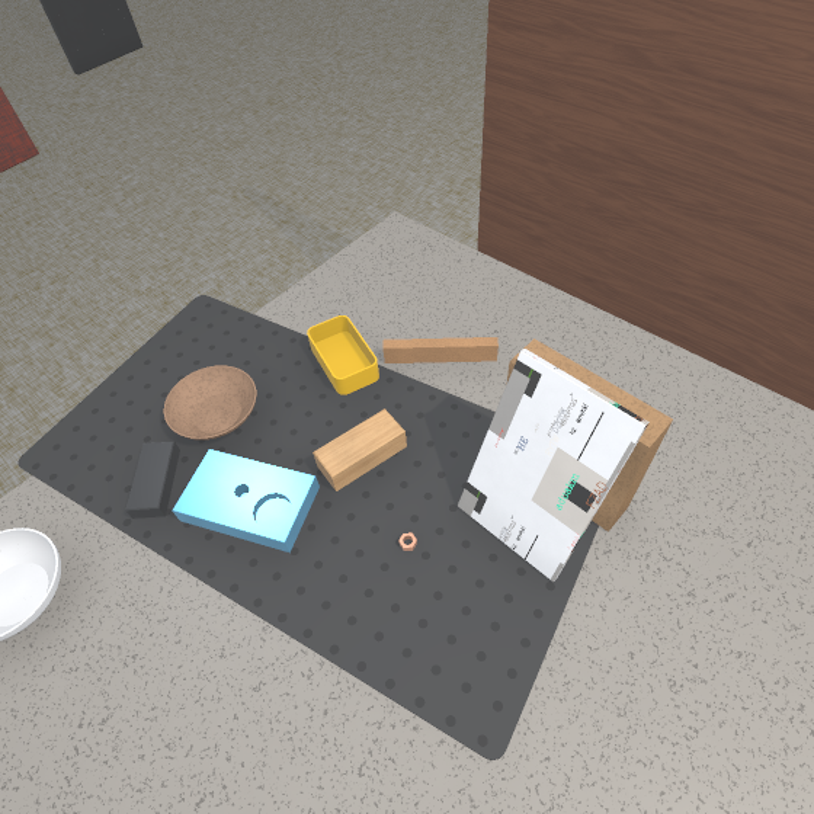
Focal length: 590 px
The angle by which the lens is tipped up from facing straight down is 37 degrees.
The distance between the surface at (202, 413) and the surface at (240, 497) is 12 cm.
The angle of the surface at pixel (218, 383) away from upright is 49 degrees.
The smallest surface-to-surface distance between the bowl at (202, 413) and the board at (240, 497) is 1 cm.
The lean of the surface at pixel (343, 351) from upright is 90 degrees.
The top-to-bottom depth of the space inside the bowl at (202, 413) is 2 cm.
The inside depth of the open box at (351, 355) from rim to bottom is 2 cm.
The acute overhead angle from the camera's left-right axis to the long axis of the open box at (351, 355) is 62 degrees.
